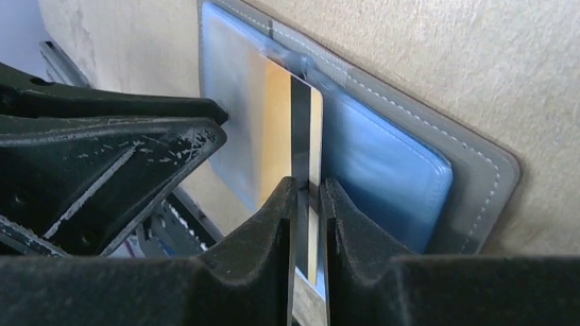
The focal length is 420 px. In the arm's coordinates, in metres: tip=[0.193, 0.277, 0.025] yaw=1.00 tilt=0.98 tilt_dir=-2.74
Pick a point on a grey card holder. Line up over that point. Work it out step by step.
Grey card holder: pixel (485, 171)
Where the gripper would land: (314, 182)
Error right in the picture ~ 0.056 m
Error up in the picture ~ 0.023 m
Picture right, in the arm's axes = (cos(yaw), sin(yaw)) = (cos(1.00), sin(1.00)) = (0.540, 0.841)
Picture up, in the arm's axes = (-sin(yaw), cos(yaw)) = (-0.841, 0.540)
Move = error right * picture right + error up * picture up = 0.056 * (0.540, 0.841) + 0.023 * (-0.841, 0.540) = (0.011, 0.060) m
Goal = tip + move = (0.193, 0.277) + (0.011, 0.060) = (0.204, 0.337) m
Length of the move = sqrt(0.011**2 + 0.060**2) = 0.061 m
Lined up before the move (within 0.02 m)? 0.061 >= 0.02, so no
